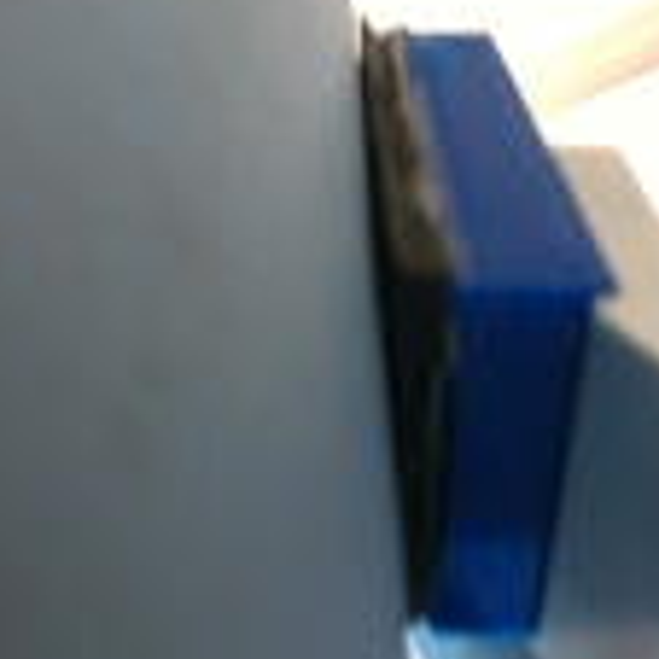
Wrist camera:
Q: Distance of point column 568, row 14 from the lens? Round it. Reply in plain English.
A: Its depth is about 37 cm.
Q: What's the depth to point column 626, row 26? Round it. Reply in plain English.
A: The camera is 38 cm from point column 626, row 26.
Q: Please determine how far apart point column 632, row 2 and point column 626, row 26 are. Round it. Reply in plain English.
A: About 1 cm, straight-line.
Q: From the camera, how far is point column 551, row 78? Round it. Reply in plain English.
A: About 39 cm from the camera.
